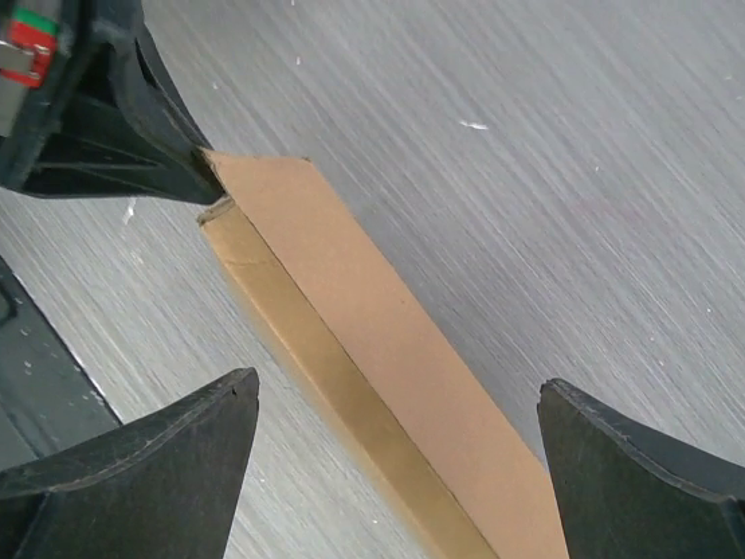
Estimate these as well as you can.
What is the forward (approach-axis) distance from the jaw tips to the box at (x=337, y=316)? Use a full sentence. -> For the fingertips to be even with the box at (x=337, y=316), the arm must advance 6.2 cm.
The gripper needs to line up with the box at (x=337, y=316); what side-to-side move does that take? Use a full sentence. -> The horizontal offset in the image from the tool tip to the box at (x=337, y=316) is 2.6 cm to the left.
